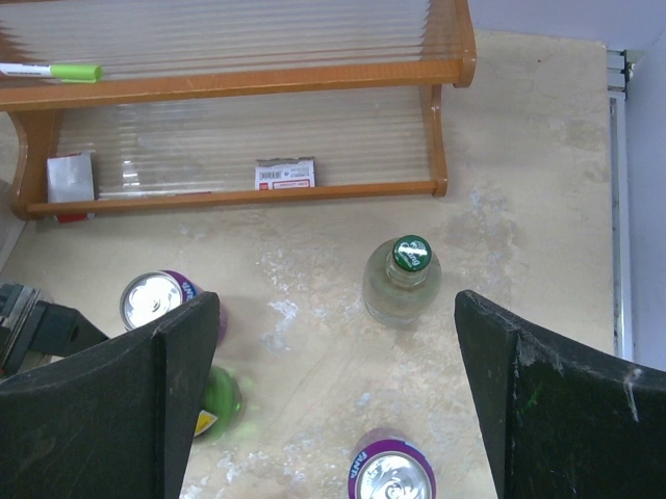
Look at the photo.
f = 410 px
Q: I need to know: is the green cap near 412,253 nearer the camera than the surface at 409,163 is? (Y/N)
A: Y
Q: is the surface at 187,201 further away than 21 centimetres from cam
(Y/N)
A: Y
Q: Now find how far the green cap near 412,253 is from the surface at 465,110.
A: It's about 31.3 centimetres.
Q: camera to the surface at 503,293 distance pls
A: Around 44.3 centimetres.
